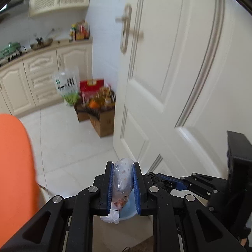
What's the camera's distance to the surface at <94, 54>? Answer: 124.5 cm.
How far is the cream kitchen cabinets at pixel <30, 81> located from the surface at <106, 51>? Answer: 106.3 cm.
Camera-wise, the white door at pixel <189, 87> or the cream kitchen cabinets at pixel <30, 81>, which is closer? Answer: The white door.
